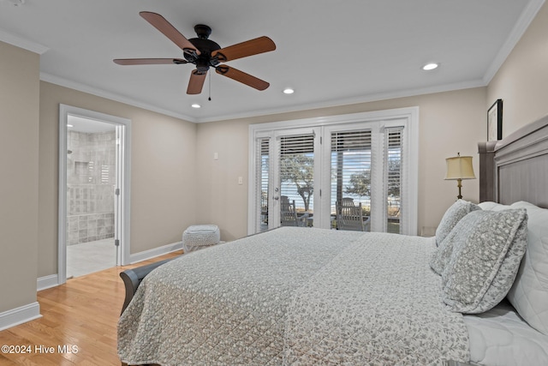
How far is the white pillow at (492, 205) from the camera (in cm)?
203.3
